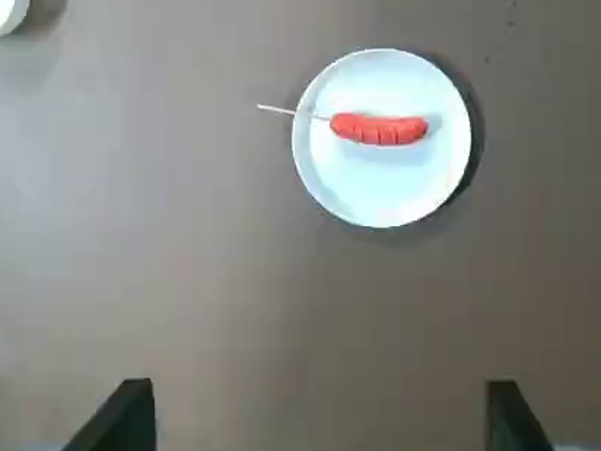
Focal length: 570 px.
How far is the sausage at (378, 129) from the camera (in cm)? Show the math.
Real size ~ 9.9 cm
Endpoints: (329, 126), (427, 133)
Apparent size = sqrt((427 - 329)**2 + (133 - 126)**2) = 98 px
Distance from the camera = focal length * real size / apparent size = 570 * 9.9 / 98 = 57.6 cm
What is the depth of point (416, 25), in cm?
57.9
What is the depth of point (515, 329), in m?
0.627
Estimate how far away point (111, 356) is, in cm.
65.5
